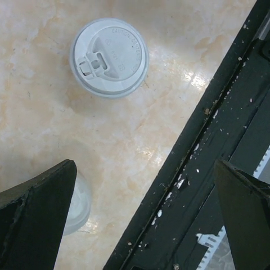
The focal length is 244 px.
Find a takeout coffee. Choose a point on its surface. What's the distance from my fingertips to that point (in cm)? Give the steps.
Where the fingertips would meet: at (144, 166), depth ≈ 14.9 cm
Takeout coffee: at (110, 56), depth ≈ 26.9 cm
Ahead = object depth - fingertip depth = 26.9 - 14.9 = 12.0 cm
Right of the fingertips ≈ -3.7 cm
Down from the fingertips ≈ -10.6 cm
Total distance = √(ahead² + right² + down²) = √(12.0² + (-3.7)² + (-10.6)²) = 16.4 cm
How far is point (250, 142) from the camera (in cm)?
41.3
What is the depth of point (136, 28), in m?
0.37
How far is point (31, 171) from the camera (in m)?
0.36
